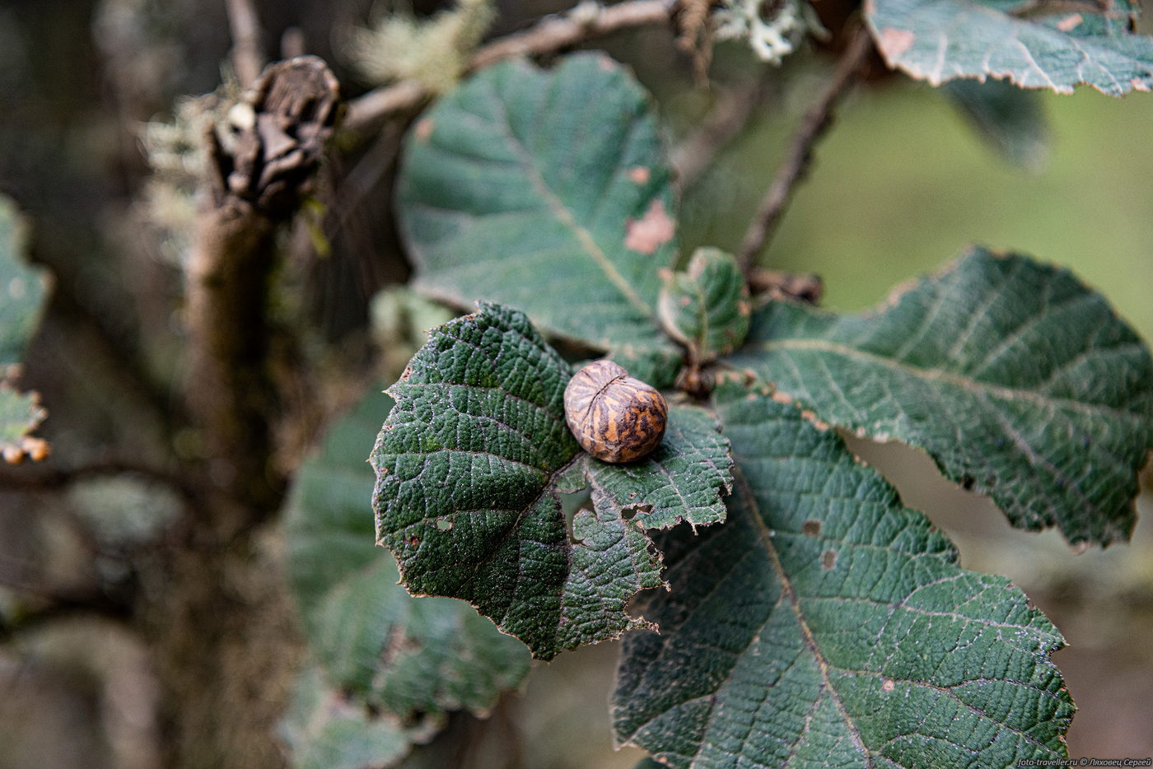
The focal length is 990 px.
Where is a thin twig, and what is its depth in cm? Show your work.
Location: (803, 150)
Endpoints: (740, 265), (865, 30)
Size in pixels = √((865 - 740)² + (265 - 30)²) = 266 px
True size ≈ 6.2 cm
Depth = focal length · true size / size in pixels = 990 · 6.2 / 266 = 23.1 cm
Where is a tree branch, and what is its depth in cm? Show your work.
Location: (248, 267)
Endpoints: (234, 524), (279, 63)
Size in pixels = √((279 - 234)² + (524 - 63)²) = 463 px
True size ≈ 9.9 cm
Depth = focal length · true size / size in pixels = 990 · 9.9 / 463 = 21.2 cm
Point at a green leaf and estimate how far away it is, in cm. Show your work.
Location: (515, 478)
Endpoints: (389, 389), (660, 582)
Size in pixels = √((660 - 389)² + (582 - 389)²) = 333 px
True size ≈ 5.2 cm
Depth = focal length · true size / size in pixels = 990 · 5.2 / 333 = 15.5 cm
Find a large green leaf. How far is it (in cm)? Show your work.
Location: (375, 613)
Endpoints: (330, 431), (406, 748)
Size in pixels = √((406 - 330)² + (748 - 431)²) = 326 px
True size ≈ 7.0 cm
Depth = focal length · true size / size in pixels = 990 · 7.0 / 326 = 21.3 cm
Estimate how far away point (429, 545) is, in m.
0.150
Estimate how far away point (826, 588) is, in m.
0.172
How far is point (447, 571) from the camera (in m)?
0.151
